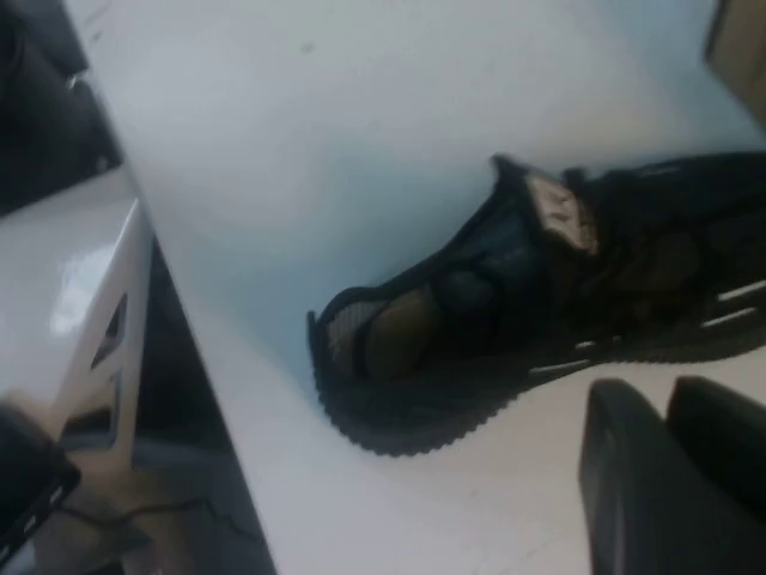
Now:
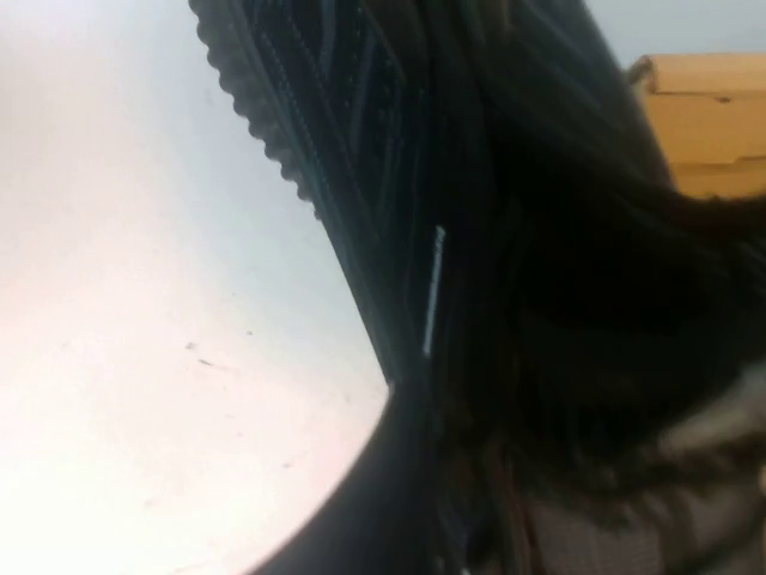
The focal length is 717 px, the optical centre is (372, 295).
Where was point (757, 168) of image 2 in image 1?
out of view
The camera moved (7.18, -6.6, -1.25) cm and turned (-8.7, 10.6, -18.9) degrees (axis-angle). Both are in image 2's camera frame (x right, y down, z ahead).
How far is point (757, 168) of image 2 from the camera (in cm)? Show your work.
Same point in image 1: out of view, so can't triangulate
Depth by eye ≈ 43.1 cm
